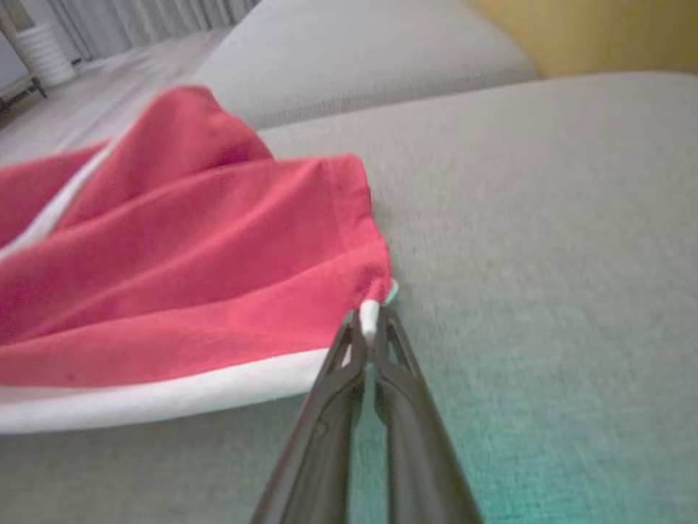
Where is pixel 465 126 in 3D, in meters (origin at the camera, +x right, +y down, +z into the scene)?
(0.083, -0.096, 0.260)

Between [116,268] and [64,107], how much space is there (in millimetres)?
2696

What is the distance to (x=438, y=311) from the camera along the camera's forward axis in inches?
5.63

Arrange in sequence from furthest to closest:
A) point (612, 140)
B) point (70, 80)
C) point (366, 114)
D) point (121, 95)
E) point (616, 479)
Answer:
point (70, 80), point (121, 95), point (366, 114), point (612, 140), point (616, 479)

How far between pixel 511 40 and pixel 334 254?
1.766ft

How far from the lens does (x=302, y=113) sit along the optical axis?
1.572ft

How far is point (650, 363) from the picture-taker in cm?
11.4

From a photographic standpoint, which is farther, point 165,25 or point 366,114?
point 165,25

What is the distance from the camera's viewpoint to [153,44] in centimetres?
312.3

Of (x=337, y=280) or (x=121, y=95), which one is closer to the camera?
(x=337, y=280)

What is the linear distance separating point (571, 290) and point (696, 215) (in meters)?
0.09

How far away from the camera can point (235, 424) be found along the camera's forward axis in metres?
0.12

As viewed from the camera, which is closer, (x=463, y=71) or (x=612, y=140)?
(x=612, y=140)

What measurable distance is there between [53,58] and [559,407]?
138.78 inches

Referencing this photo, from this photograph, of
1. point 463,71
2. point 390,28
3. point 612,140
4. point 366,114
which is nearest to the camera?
point 612,140

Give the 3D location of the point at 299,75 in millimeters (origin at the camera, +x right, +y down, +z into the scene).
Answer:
(-65, -251, 507)

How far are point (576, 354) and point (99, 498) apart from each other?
170 millimetres

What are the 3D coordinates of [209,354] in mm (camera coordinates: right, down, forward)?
(-47, 31, 121)

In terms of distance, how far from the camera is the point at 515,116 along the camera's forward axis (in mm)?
261

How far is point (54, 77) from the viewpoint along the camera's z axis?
102.34 inches

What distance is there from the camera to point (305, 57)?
0.54 metres

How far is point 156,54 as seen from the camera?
2764 mm

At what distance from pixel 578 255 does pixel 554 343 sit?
0.05 metres
